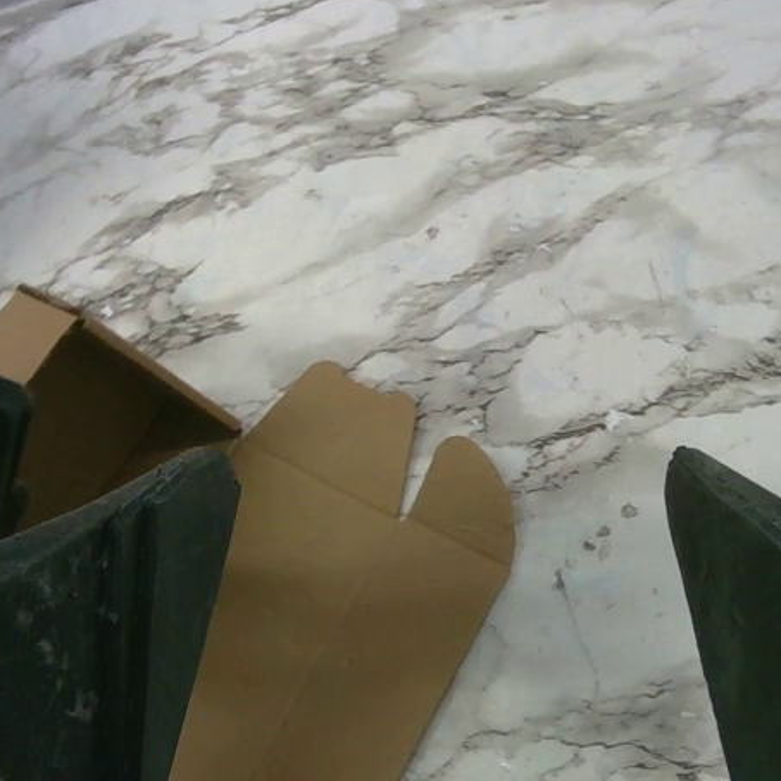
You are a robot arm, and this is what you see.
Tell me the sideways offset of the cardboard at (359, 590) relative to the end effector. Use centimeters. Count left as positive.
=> 3.8
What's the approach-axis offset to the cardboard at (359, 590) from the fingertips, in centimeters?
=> 3.8
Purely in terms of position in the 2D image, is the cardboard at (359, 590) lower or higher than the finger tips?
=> lower
